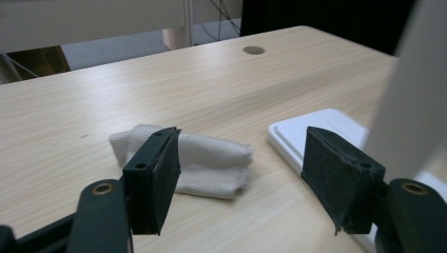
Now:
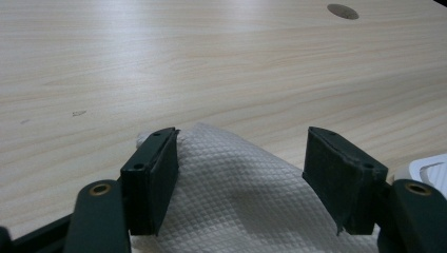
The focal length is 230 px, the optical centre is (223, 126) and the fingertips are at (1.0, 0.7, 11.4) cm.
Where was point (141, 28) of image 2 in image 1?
[117, 85]
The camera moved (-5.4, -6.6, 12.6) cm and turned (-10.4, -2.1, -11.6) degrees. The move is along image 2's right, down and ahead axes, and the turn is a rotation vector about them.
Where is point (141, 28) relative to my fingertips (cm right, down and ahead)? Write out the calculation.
In image 1: (117, 85)
Lens distortion: small
Corrected for the turn = (117, 85) rotated by (10.4, 2.1, 11.6) degrees = (136, 20)
Shift in y = 20 - 28 = -8 px, too small to triangulate
Depth by eye ≈ 24.7 cm
Right of the camera = (x - centre x) * depth / focal length = (141 - 223) * 24.7 / 230 = -8.8 cm
Down from the camera = (y - centre y) * depth / focal length = (28 - 126) * 24.7 / 230 = -10.5 cm
Offset = (right, down, depth) - fingertips = (-8.8, -10.5, 24.7) - (1.0, 0.7, 11.4) = (-9.8, -11.2, 13.3) cm
Between the fingers? no
